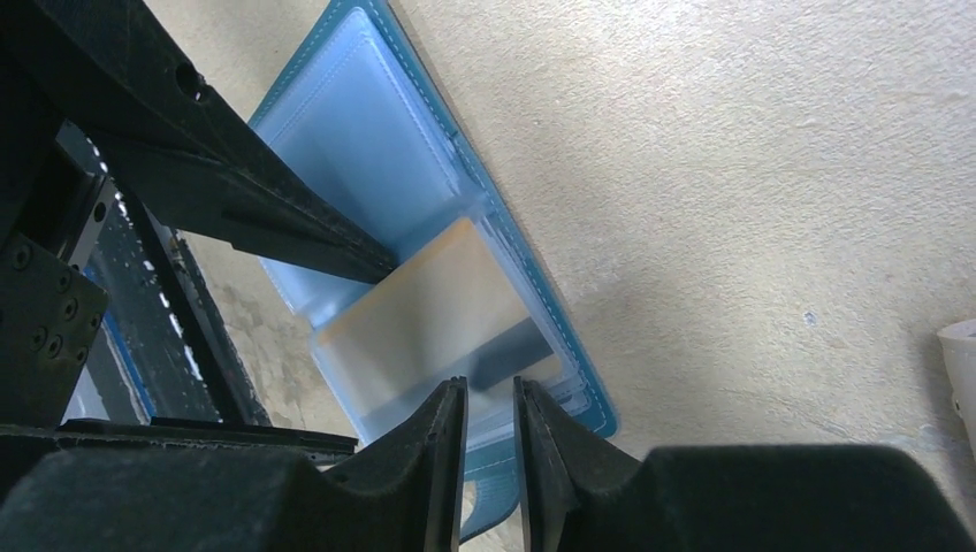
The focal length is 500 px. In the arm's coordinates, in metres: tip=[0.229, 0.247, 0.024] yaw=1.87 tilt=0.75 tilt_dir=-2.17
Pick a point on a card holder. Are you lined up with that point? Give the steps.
Card holder: pixel (353, 120)
Spot straight below the gripper: (512, 388)
Offset right in the picture ≈ -0.052 m
Offset up in the picture ≈ 0.084 m
Picture right, in the arm's axes = (cos(yaw), sin(yaw)) = (cos(1.87), sin(1.87)) = (-0.295, 0.956)
Picture up, in the arm's axes = (-sin(yaw), cos(yaw)) = (-0.956, -0.295)
Move = offset right × picture right + offset up × picture up = -0.052 × (-0.295, 0.956) + 0.084 × (-0.956, -0.295) = (-0.065, -0.074) m
New position = tip + move = (0.229, 0.247) + (-0.065, -0.074) = (0.164, 0.173) m
Length of the move = √((-0.065)² + (-0.074)²) = 0.098 m
Lined up (within 0.02 m)? 0.098 ≥ 0.02, so no
